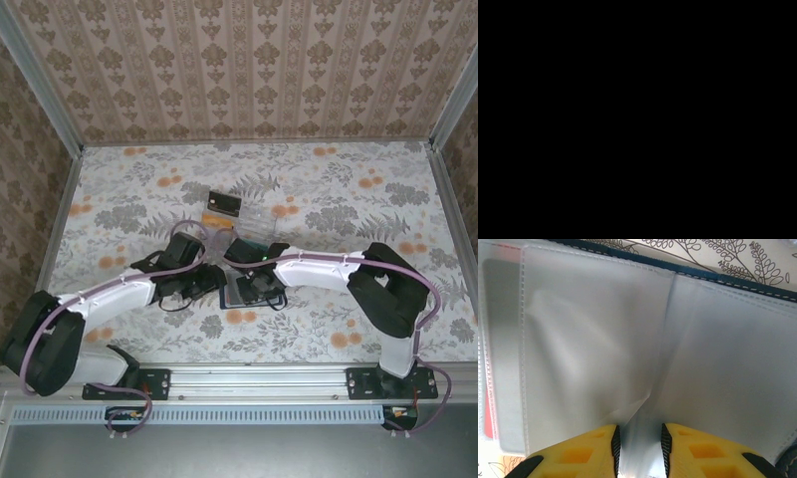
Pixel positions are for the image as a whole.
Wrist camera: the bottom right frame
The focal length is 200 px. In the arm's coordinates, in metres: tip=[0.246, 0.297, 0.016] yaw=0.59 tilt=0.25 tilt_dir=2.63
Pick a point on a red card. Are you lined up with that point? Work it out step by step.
Red card: pixel (487, 411)
Going straight down, the gripper lands at: (642, 428)
Error right in the image: about -0.086 m
Error up in the image: about 0.006 m
Image right, in the arm's axes = (cos(yaw), sin(yaw)) = (cos(0.59), sin(0.59)) = (0.831, 0.556)
Image up, in the arm's axes = (-sin(yaw), cos(yaw)) = (-0.556, 0.831)
Move = error right * image right + error up * image up = -0.086 * (0.831, 0.556) + 0.006 * (-0.556, 0.831) = (-0.075, -0.043) m
Target = tip + move = (0.246, 0.297) + (-0.075, -0.043) = (0.171, 0.254) m
Length of the move = sqrt((-0.075)^2 + (-0.043)^2) = 0.086 m
Lined up (within 0.02 m)? 0.086 >= 0.02, so no
